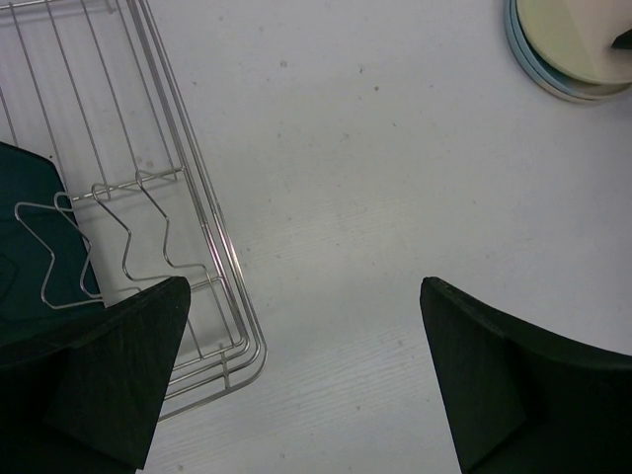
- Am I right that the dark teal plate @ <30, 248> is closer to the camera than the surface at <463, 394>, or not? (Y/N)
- N
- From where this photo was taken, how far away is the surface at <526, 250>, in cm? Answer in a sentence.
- The surface at <526, 250> lies at roughly 45.0 cm from the camera.
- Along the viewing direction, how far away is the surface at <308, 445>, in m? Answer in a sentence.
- Seen from the camera, the surface at <308, 445> lies at a depth of 0.371 m.
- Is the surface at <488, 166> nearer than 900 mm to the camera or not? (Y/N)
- Y
